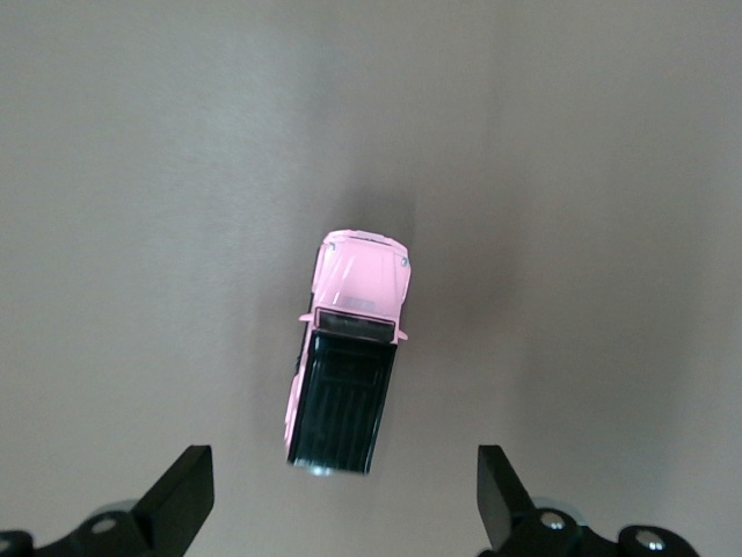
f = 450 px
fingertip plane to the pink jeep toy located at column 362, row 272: 7 cm.
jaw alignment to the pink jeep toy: 0 cm right and 6 cm up.
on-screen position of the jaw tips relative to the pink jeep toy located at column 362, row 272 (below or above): Below.
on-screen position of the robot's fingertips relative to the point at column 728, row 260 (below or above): Below.
